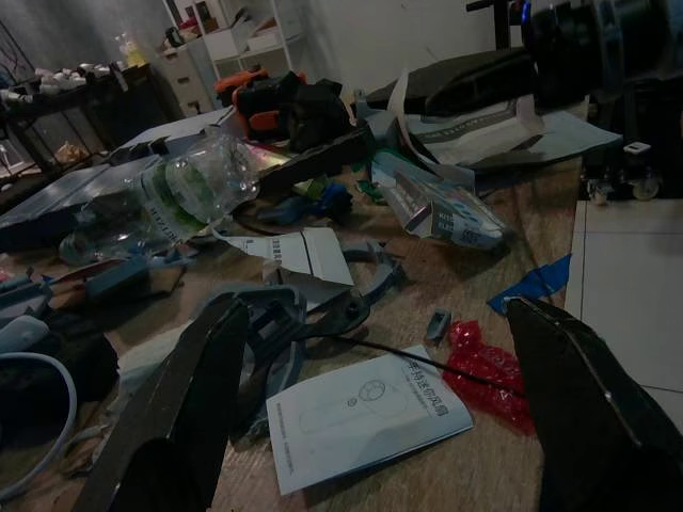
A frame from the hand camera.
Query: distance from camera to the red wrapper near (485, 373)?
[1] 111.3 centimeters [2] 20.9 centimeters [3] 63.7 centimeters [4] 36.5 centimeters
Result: 2
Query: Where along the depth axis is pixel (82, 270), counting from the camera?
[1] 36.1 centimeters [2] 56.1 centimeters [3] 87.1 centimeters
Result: 1
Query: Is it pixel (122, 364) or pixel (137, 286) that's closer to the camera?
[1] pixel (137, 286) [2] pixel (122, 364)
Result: 2
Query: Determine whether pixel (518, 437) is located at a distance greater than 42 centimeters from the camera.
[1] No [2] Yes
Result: 1
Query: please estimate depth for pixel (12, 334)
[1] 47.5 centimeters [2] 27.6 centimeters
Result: 2
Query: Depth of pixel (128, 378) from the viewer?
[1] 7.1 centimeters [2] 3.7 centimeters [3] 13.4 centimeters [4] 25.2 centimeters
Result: 4
